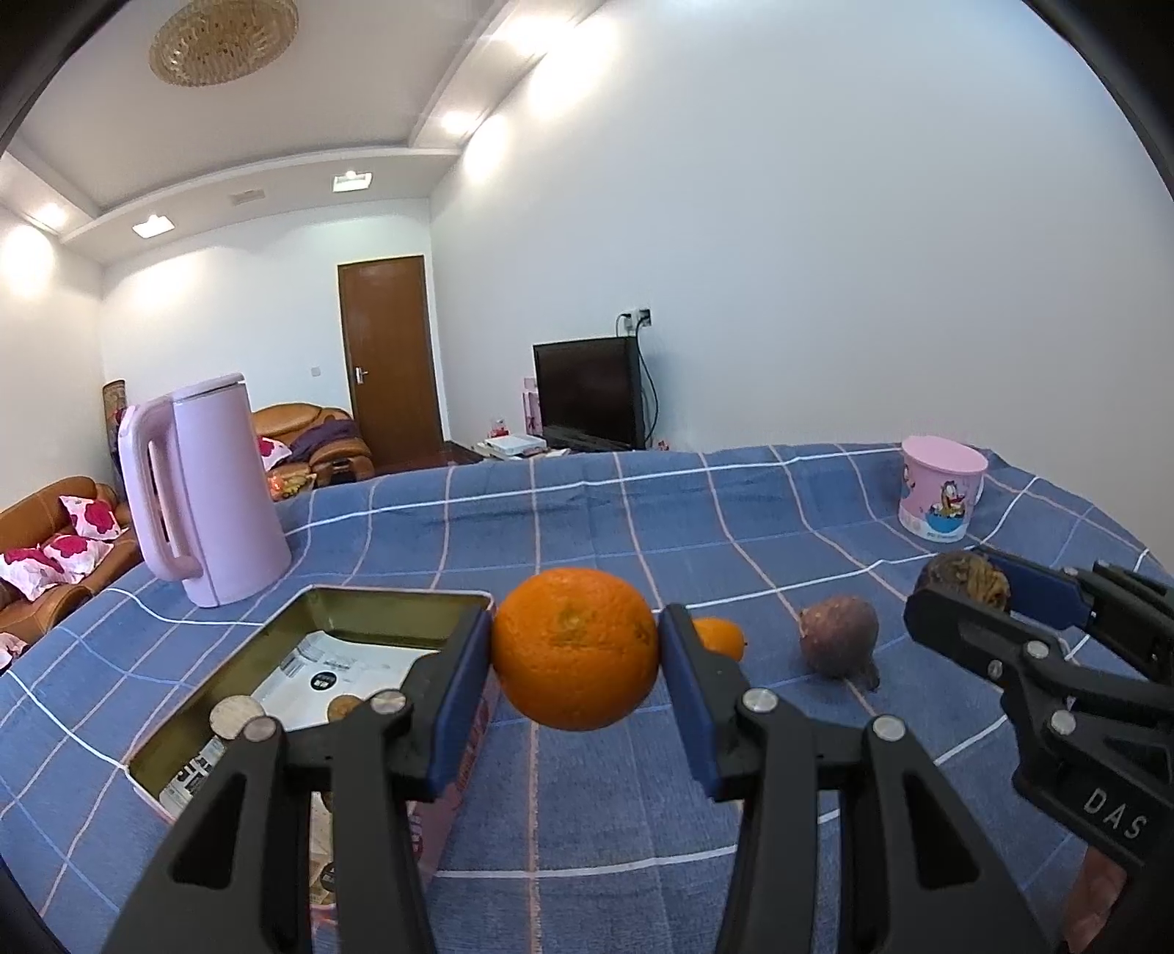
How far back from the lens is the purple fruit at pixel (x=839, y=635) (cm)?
about 20.0 cm

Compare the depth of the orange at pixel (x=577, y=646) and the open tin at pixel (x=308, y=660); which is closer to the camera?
the orange

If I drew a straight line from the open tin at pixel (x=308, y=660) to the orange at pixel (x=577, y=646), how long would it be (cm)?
about 25.0 cm

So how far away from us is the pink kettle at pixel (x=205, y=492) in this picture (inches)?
about 12.2 in

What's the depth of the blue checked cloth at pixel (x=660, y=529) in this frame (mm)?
about 416 mm

